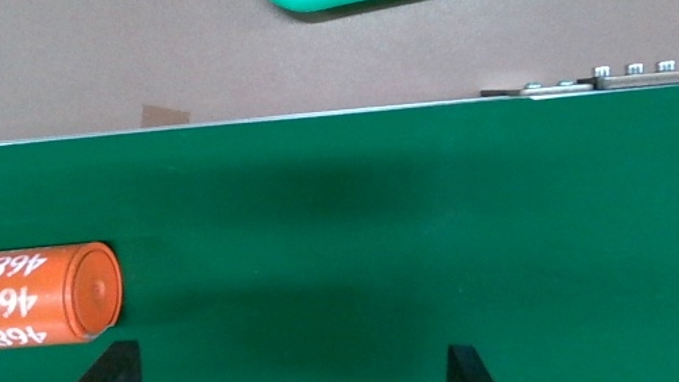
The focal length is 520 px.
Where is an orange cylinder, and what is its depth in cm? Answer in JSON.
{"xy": [46, 294], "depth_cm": 21.8}
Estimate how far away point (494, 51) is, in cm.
29.7
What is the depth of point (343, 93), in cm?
30.7
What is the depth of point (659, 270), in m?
0.243
